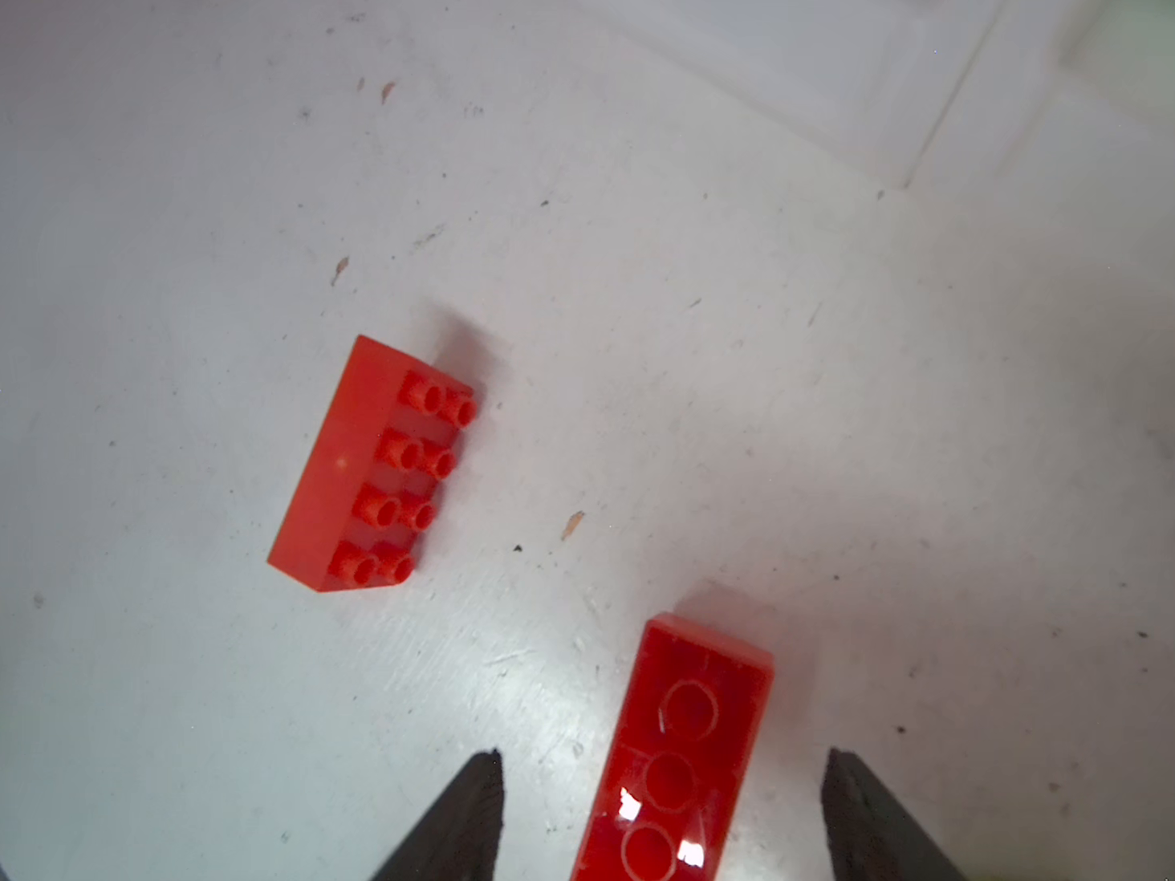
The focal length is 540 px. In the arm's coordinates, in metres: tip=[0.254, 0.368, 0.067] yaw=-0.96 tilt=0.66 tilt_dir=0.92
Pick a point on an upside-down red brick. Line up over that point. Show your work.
Upside-down red brick: at (674, 781)
Going straight down, the gripper lands at: (683, 726)
Error right in the picture ≈ -0.003 m
Error up in the picture ≈ -0.011 m
Picture right, in the arm's axes = (cos(yaw), sin(yaw)) = (cos(-0.96), sin(-0.96)) = (0.574, -0.819)
Picture up, in the arm's axes = (-sin(yaw), cos(yaw)) = (0.819, 0.574)
Move = error right × picture right + error up × picture up = -0.003 × (0.574, -0.819) + (-0.011) × (0.819, 0.574) = (-0.011, -0.004) m
Goal = tip + move = (0.254, 0.368) + (-0.011, -0.004) = (0.243, 0.364) m
Length of the move = √((-0.011)² + (-0.004)²) = 0.012 m
Lined up to begin with (within 0.02 m)? 0.012 < 0.02, so yes
